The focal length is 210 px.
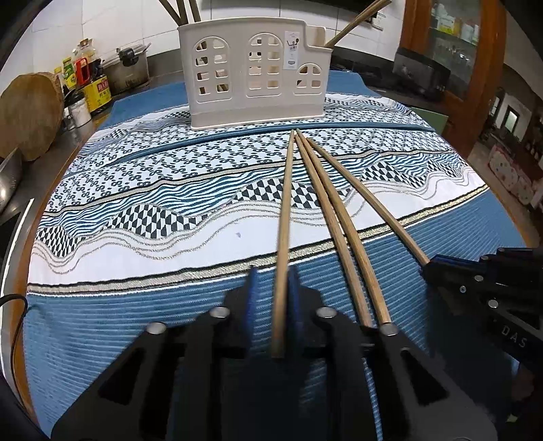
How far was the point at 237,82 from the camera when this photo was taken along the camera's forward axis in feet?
0.677

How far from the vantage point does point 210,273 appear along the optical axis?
12.8cm

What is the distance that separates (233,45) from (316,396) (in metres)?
0.309

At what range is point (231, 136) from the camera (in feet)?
0.767

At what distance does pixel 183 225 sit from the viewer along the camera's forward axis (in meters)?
0.150

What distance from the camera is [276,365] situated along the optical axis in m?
0.094

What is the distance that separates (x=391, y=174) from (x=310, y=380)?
20.9cm

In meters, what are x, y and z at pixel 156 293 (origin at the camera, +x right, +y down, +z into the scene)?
(-0.077, 0.049, 0.115)

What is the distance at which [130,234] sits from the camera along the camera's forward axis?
0.466 ft

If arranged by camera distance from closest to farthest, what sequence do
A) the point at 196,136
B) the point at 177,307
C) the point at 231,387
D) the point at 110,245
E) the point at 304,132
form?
the point at 231,387 < the point at 177,307 < the point at 110,245 < the point at 196,136 < the point at 304,132

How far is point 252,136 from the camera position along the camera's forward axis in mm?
236

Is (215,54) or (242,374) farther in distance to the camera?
(215,54)

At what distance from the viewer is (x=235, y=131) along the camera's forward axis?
0.760ft

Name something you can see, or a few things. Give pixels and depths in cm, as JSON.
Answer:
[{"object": "metal pot", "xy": [127, 68], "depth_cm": 47.8}, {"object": "dark appliance", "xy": [420, 76], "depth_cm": 64.9}, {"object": "cream utensil holder", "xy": [252, 73], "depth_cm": 20.1}]

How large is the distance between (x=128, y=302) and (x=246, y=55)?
0.859 ft

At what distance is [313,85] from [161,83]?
0.665 meters

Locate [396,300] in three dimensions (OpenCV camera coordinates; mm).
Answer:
(84, 55, 117)

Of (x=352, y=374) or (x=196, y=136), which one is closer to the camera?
(x=352, y=374)
